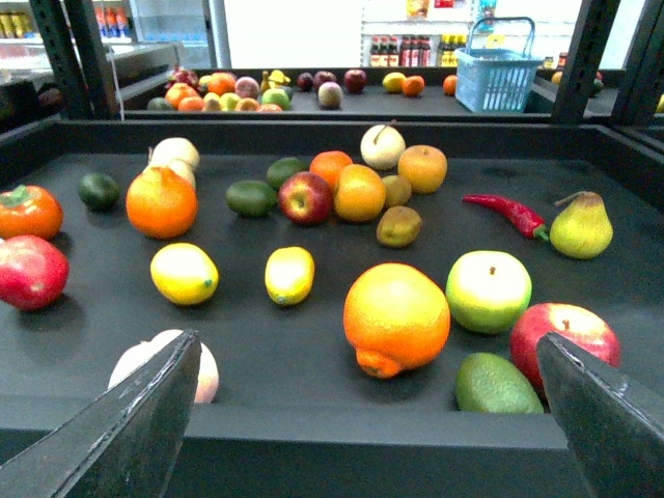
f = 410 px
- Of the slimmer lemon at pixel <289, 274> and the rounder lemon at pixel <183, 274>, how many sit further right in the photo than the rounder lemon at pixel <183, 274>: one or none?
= one
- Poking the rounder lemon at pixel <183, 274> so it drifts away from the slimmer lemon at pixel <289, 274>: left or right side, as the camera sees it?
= right
